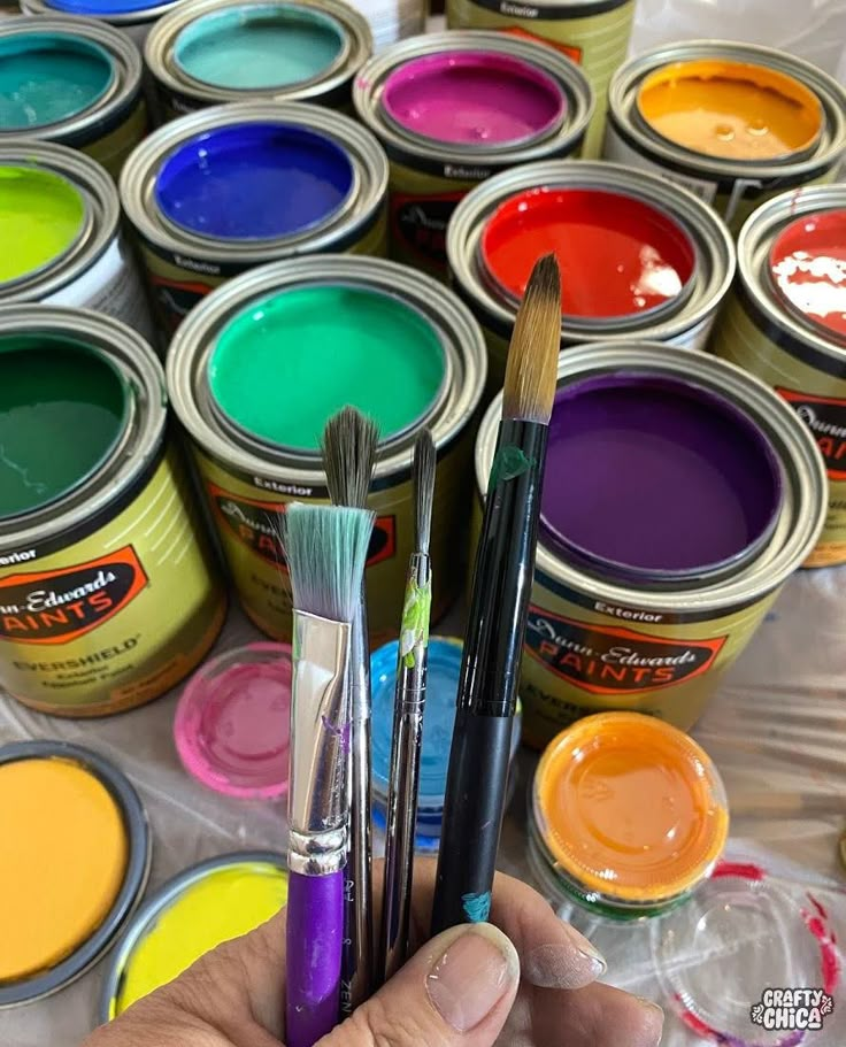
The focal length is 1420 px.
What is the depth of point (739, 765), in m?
0.504
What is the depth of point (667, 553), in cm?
43.8
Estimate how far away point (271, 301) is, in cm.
49.1
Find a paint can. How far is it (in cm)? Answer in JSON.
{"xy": [656, 529], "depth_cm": 44.4}
